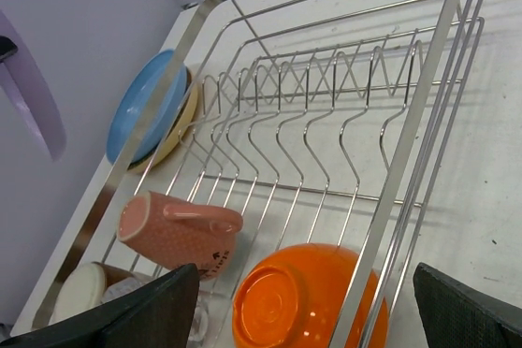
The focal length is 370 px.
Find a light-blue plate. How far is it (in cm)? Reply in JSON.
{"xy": [136, 97], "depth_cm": 61.4}
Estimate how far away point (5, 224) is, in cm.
62.7
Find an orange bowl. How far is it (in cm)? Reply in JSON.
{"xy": [287, 303], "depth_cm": 22.1}
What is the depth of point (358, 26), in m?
0.42
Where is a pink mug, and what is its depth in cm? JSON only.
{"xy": [173, 231], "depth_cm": 30.1}
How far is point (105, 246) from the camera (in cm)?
54.5
